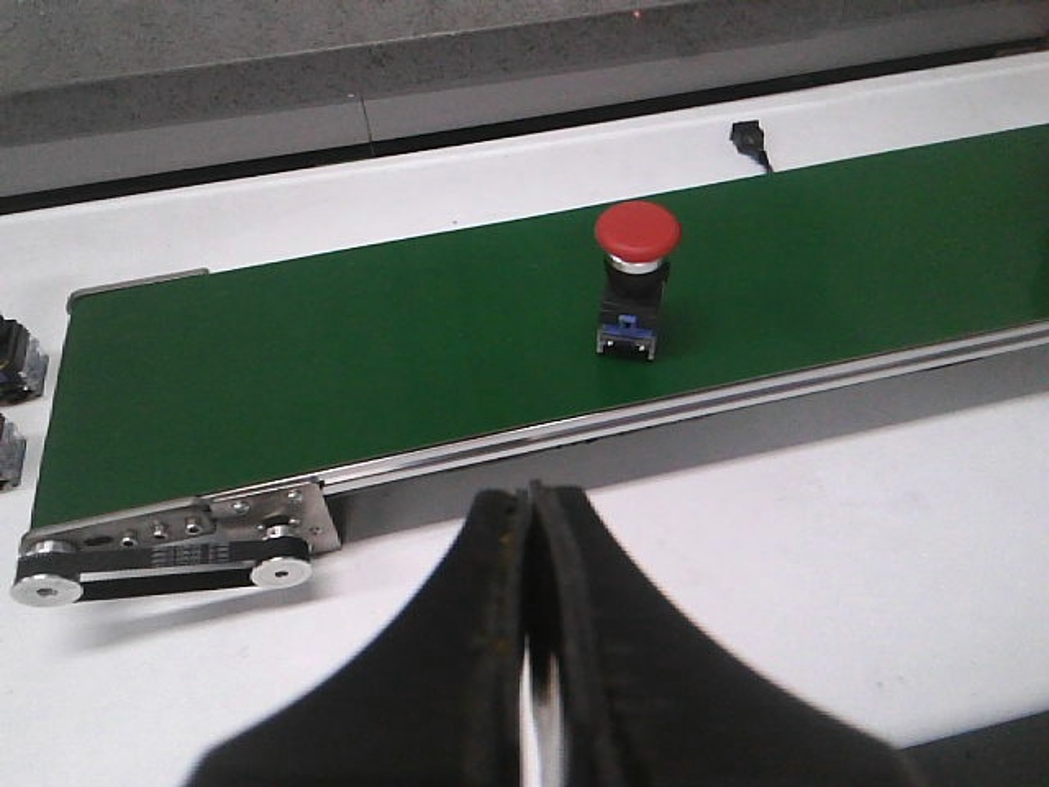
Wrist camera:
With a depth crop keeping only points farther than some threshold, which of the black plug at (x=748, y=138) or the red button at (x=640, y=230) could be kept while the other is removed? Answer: the black plug
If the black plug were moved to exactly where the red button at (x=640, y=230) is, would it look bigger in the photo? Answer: yes
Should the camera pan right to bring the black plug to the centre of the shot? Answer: yes
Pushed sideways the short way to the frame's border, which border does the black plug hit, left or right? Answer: right
